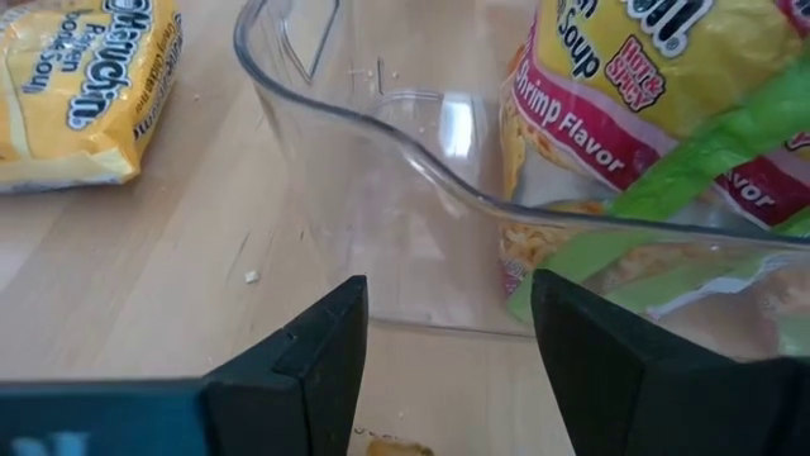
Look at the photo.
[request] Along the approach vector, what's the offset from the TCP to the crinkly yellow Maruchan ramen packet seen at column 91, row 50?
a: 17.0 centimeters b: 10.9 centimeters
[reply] b
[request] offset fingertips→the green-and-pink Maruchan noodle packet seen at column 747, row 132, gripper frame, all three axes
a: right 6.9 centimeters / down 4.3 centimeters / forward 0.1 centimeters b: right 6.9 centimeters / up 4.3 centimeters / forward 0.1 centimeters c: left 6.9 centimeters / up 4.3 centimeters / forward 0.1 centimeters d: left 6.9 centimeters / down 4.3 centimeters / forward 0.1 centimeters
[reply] b
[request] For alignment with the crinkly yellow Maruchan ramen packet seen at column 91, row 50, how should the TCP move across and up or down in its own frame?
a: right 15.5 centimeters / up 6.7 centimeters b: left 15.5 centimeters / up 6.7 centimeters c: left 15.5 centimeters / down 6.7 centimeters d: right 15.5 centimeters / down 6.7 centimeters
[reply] b
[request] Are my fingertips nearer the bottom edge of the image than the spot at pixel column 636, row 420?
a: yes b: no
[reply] b
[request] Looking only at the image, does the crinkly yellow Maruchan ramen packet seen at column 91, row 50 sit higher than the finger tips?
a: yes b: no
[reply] a
